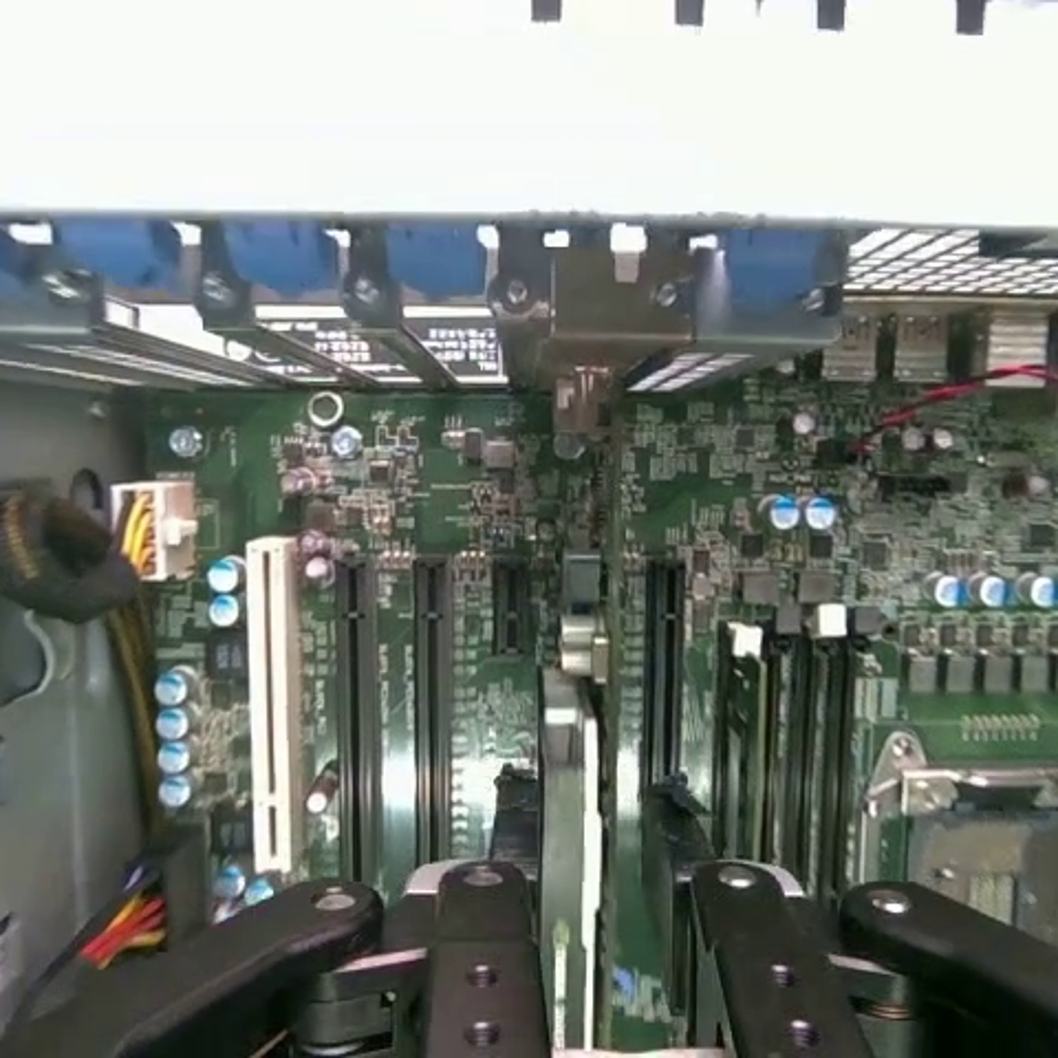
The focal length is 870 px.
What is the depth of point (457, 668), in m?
0.233
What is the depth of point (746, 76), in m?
0.077
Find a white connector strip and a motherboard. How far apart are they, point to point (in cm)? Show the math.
White connector strip: at (274, 611), depth ≈ 22.0 cm
Motherboard: at (880, 633), depth ≈ 23.5 cm
Gap across the image ≈ 16.0 cm
Depth gap = 23.5 − 22.0 = 1.5 cm
Straight-line distance = √(gap across the image² + depth gap²) = √(16.0² + 1.5²) = 16.1 cm
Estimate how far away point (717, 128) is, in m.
0.077
